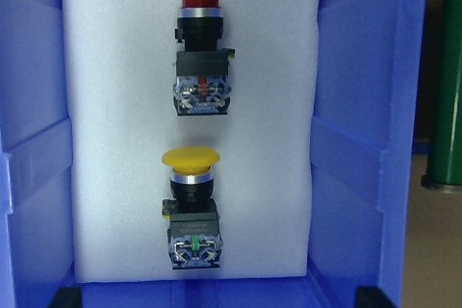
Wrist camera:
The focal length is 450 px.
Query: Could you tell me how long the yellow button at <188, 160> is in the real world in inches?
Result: 1.4 inches
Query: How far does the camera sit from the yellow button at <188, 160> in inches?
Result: 11.2 inches
